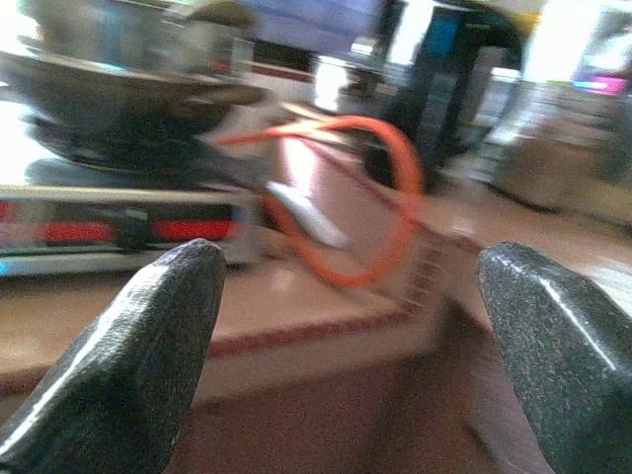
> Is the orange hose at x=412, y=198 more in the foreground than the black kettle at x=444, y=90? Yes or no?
Yes
